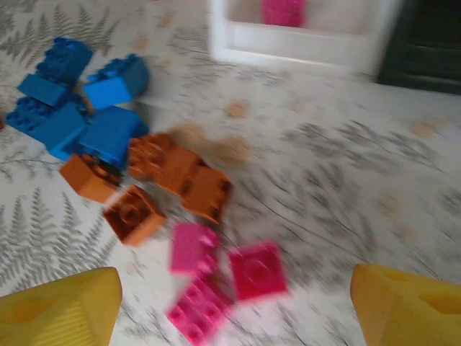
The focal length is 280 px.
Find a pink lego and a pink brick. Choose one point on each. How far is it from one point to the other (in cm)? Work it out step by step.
Pink lego: pixel (255, 263), depth ≈ 17.3 cm
Pink brick: pixel (196, 241), depth ≈ 17.5 cm
Offset in the image plane ≈ 3.9 cm
Depth offset = 17.5 − 17.3 = 0.2 cm
Total distance = √(offset in the image plane² + depth offset²) = √(3.9² + 0.2²) = 3.9 cm
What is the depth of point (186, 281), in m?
0.20
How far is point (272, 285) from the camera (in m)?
0.17
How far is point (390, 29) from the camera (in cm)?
16.9
